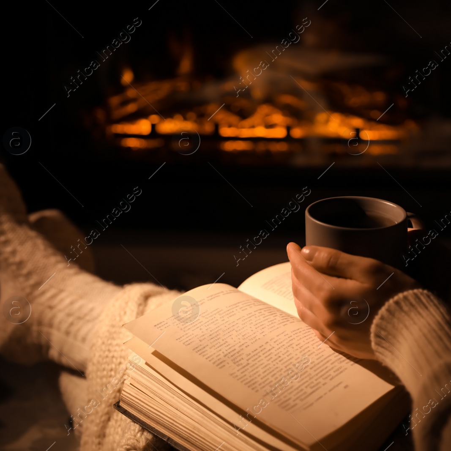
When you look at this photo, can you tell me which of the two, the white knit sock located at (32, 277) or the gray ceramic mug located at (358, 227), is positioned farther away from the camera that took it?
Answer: My answer is the white knit sock.
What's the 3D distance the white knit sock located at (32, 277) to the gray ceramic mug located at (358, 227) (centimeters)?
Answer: Roughly 42.4 cm in a straight line.
